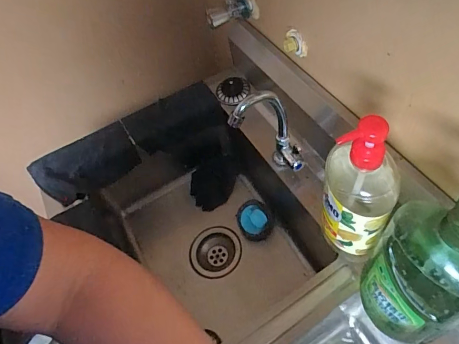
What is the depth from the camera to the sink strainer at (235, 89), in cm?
76.6
